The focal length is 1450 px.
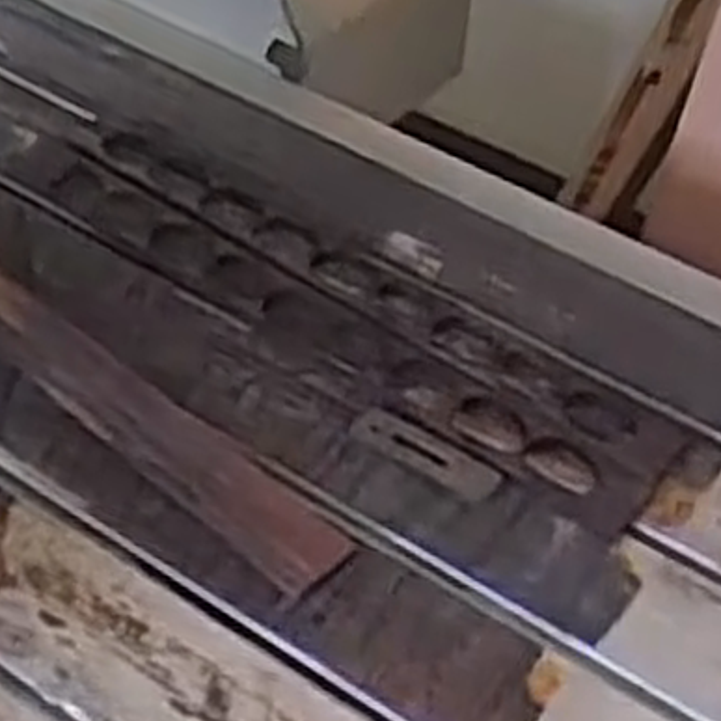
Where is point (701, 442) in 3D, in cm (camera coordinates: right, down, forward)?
(21.7, 5.2, 91.9)

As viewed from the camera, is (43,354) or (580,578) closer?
(580,578)

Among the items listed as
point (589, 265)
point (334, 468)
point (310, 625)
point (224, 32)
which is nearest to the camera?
point (310, 625)

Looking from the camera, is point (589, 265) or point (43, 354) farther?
point (589, 265)

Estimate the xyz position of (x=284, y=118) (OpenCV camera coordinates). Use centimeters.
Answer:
(-5.9, -18.7, 112.1)

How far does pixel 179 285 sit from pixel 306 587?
266 millimetres

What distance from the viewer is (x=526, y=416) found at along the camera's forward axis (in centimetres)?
91.8

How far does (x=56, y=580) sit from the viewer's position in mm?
811

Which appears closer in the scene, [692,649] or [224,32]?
[692,649]

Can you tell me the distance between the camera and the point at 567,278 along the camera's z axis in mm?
1026

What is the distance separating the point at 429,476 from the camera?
88.0 centimetres

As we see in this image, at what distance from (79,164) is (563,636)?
0.52 meters

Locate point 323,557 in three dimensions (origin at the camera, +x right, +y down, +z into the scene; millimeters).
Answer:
(-21, 112, 827)

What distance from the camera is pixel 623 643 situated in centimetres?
80.5

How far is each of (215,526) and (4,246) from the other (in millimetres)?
288

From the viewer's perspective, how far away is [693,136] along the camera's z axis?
123.9cm

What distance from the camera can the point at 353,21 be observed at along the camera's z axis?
1349 millimetres

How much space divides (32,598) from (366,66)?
2.479ft

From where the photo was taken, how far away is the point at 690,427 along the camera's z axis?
0.93 m

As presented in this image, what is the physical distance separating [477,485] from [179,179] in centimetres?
34.9

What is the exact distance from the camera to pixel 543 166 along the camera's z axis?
2.18m

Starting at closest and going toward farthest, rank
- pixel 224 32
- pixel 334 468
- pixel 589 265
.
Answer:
pixel 334 468 < pixel 589 265 < pixel 224 32
